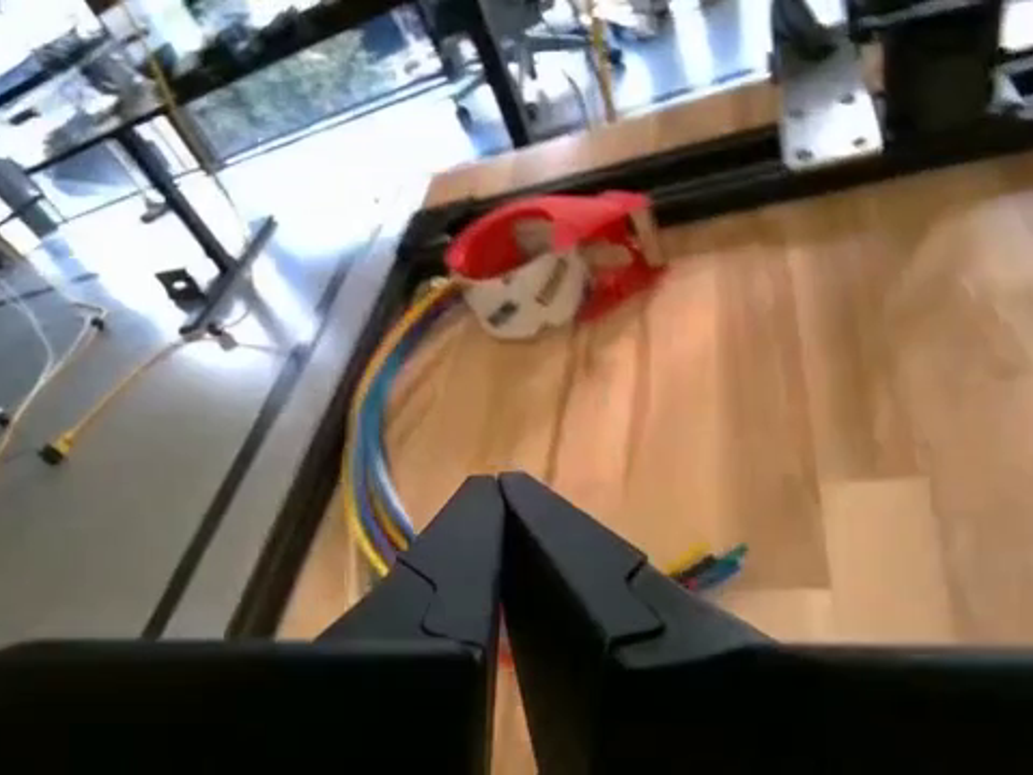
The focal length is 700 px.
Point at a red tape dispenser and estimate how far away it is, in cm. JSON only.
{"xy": [554, 257], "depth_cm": 43.5}
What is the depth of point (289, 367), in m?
2.24
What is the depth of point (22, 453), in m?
2.66
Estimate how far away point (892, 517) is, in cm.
28.5
